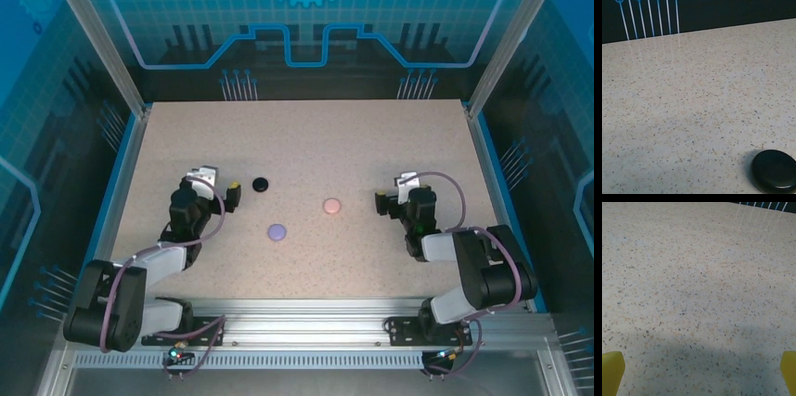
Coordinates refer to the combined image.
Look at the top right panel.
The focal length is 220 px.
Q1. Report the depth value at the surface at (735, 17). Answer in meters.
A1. about 0.508 m

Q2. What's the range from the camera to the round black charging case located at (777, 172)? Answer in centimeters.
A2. about 21.9 cm

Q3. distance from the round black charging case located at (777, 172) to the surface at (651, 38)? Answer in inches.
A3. about 14.7 in

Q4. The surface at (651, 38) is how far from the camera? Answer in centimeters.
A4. about 47.8 cm

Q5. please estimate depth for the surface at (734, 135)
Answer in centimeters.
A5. about 27.6 cm

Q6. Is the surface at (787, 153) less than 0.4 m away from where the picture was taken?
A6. yes

